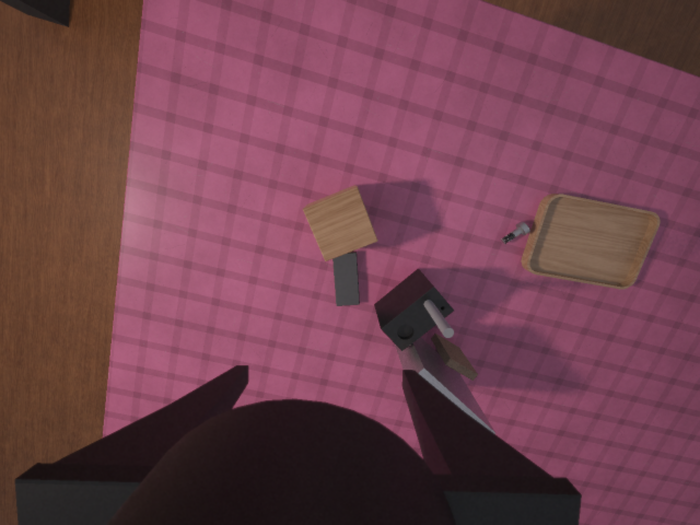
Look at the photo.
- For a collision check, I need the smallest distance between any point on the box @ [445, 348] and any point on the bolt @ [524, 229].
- 13.1cm.
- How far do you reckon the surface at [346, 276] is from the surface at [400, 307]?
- 7.4cm.
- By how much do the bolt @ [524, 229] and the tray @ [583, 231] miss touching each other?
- 0.7cm.
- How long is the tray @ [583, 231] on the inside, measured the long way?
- 12.7cm.
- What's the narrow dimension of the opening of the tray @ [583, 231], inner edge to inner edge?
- 8.5cm.
